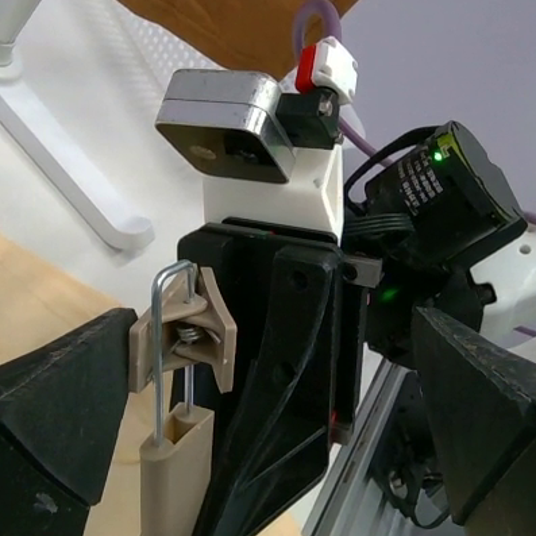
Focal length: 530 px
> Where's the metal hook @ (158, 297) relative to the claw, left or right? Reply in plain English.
From what I can see, left.
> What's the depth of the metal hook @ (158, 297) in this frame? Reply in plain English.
Roughly 14.5 cm from the viewpoint.
